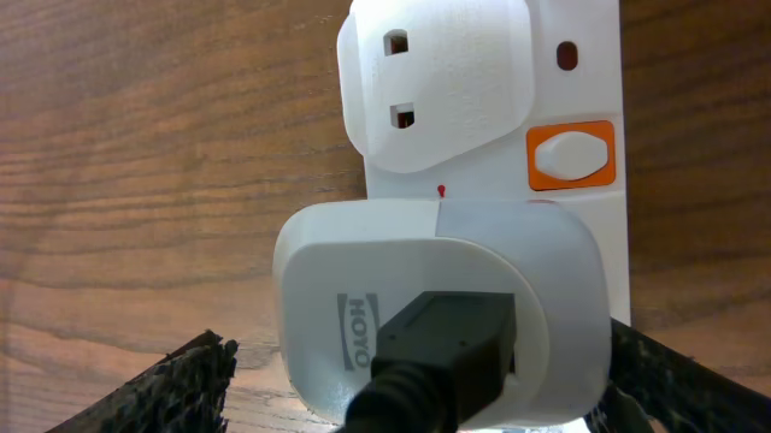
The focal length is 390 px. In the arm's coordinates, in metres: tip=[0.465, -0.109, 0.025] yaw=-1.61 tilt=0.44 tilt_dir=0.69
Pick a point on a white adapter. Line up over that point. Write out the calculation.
White adapter: at (480, 78)
Where the gripper would land: (380, 358)
Offset right in the image: about 0.020 m
Offset up in the image: about 0.067 m
Image right, in the arm's axes = (cos(yaw), sin(yaw)) = (cos(-1.61), sin(-1.61)) = (-0.039, -0.999)
Image up, in the arm's axes = (-sin(yaw), cos(yaw)) = (0.999, -0.039)
Move = offset right * image right + offset up * image up = 0.020 * (-0.039, -0.999) + 0.067 * (0.999, -0.039) = (0.066, -0.023) m
Target = tip + move = (0.465, -0.109) + (0.066, -0.023) = (0.531, -0.132) m
Length of the move = sqrt(0.066^2 + (-0.023)^2) = 0.070 m
Lined up to begin with (within 0.02 m)? 0.070 >= 0.02, so no
